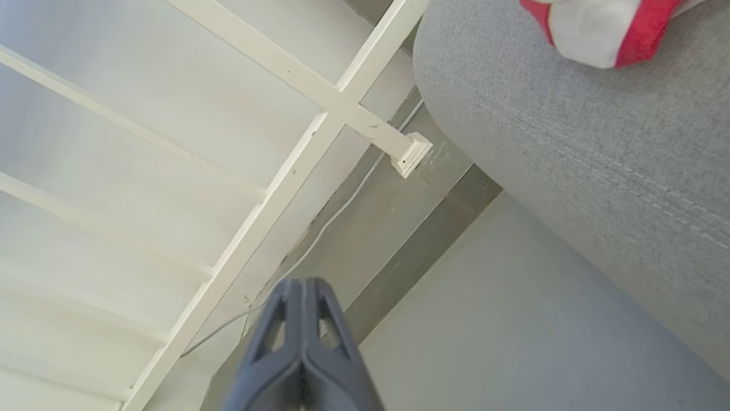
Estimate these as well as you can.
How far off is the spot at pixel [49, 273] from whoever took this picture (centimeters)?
It's roughly 93.1 centimeters from the lens.
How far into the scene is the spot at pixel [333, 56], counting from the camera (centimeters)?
That's 95.0 centimeters.
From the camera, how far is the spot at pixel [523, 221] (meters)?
Its depth is about 0.676 meters.
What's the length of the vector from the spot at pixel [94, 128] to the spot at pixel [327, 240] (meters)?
Estimated: 0.521 meters.
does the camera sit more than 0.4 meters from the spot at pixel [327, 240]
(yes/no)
yes
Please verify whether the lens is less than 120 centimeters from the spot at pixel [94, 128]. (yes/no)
yes
